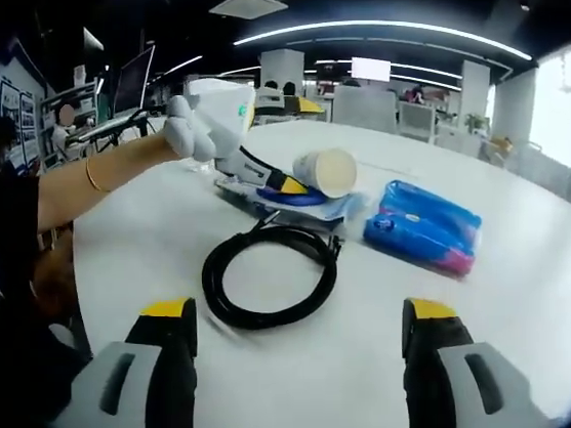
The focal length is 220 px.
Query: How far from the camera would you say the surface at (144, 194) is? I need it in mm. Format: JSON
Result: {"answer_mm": 347}
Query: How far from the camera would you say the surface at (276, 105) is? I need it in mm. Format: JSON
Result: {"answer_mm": 242}
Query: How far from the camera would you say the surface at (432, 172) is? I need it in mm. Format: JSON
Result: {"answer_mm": 461}
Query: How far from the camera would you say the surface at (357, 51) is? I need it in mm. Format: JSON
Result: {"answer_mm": 3945}
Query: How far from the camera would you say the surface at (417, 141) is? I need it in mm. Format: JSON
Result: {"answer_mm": 822}
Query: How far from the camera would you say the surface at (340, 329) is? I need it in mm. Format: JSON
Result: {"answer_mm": 146}
